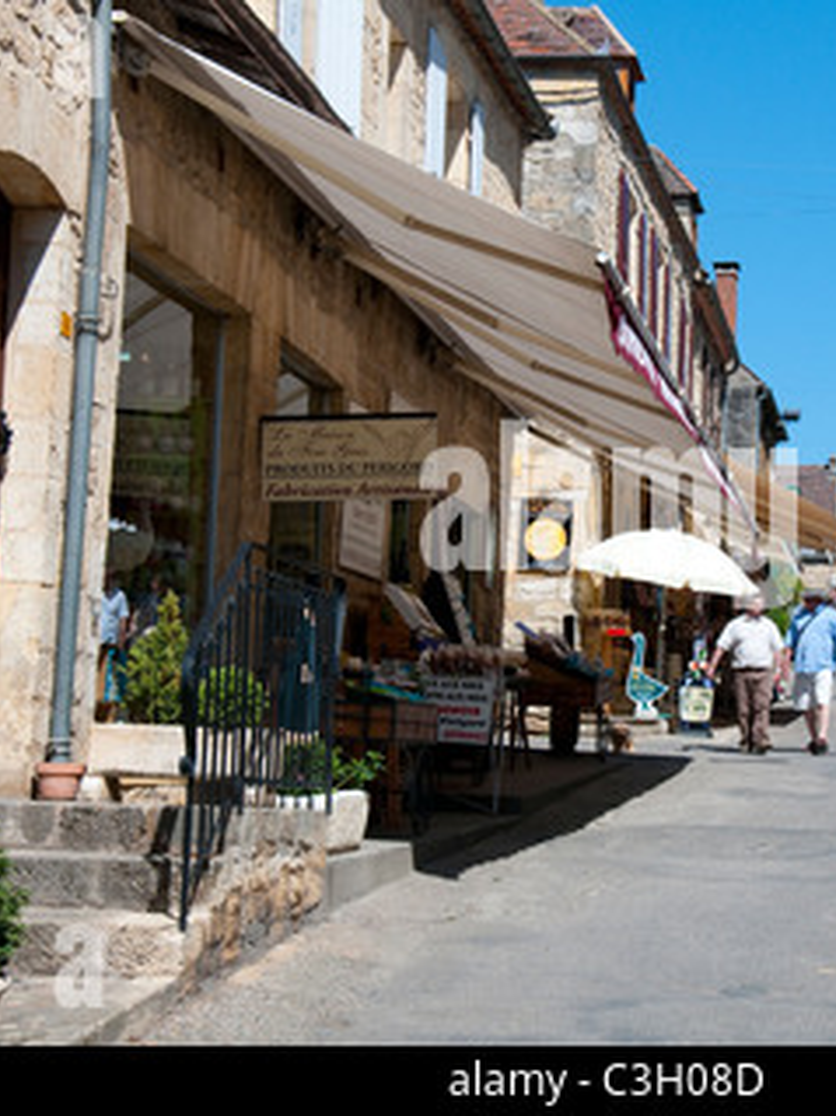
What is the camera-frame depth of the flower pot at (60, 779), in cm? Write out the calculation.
Edge pixels: (35, 779), (82, 779)
True size parallel to the image plane ≈ 18.6 cm
Size in the image = 82 − 35 = 47 px
Focal length ≈ 1820 px
Distance from the camera = focal length × true size ÷ size in the image = 1820 × 18.6 ÷ 47 = 720.3 cm
